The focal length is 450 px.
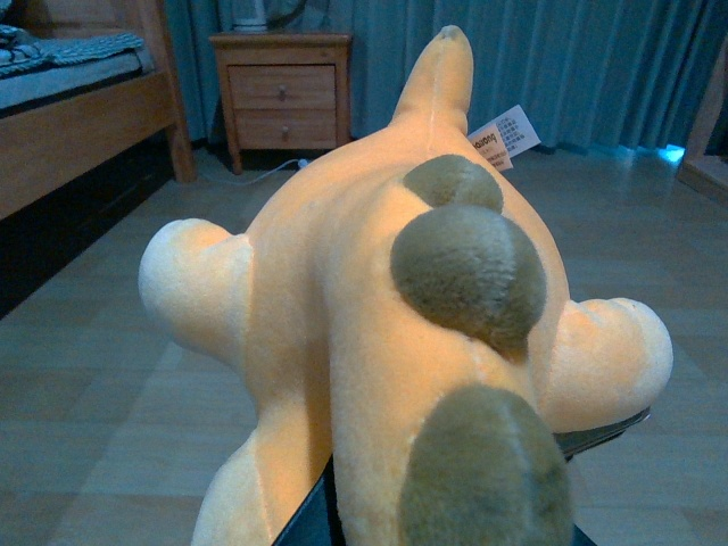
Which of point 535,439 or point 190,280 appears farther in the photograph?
point 190,280

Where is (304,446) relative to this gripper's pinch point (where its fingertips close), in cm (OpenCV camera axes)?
(-2.3, 2.0, 1.4)

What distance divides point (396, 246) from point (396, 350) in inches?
0.63

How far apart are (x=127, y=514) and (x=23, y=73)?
112.4 cm

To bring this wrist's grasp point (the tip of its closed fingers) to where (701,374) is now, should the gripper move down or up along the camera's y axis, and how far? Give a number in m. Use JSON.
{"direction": "down", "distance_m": 0.161}

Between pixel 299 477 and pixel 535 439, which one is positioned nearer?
pixel 535 439

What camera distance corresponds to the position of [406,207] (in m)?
0.08

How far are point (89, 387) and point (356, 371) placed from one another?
936mm

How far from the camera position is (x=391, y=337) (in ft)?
0.21

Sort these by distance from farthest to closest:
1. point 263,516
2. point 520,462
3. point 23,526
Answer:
point 23,526 > point 263,516 > point 520,462

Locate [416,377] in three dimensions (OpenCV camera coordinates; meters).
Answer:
(0.007, 0.013, 0.062)

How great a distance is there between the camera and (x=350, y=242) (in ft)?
0.26

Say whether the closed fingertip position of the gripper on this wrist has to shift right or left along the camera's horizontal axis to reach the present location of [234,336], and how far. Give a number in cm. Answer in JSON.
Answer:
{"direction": "left", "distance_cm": 4.7}

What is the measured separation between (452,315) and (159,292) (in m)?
0.12

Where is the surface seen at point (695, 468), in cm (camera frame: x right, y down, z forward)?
(50.9, 29.2, 68.9)

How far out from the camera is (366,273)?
72 millimetres

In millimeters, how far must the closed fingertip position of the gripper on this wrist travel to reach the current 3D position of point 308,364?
26

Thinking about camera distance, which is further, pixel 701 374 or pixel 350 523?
pixel 701 374

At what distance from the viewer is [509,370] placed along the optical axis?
63 mm

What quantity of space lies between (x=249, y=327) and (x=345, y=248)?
63 mm

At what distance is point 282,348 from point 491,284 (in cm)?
7.4

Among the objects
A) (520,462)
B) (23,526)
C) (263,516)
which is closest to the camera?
(520,462)

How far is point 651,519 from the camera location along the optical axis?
62.2 centimetres

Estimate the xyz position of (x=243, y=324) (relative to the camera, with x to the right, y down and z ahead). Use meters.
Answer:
(-0.036, 0.014, 0.135)

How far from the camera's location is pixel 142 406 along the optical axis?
2.616 ft

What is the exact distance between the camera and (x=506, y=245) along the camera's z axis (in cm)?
6.3

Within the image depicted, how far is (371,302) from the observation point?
0.07 metres
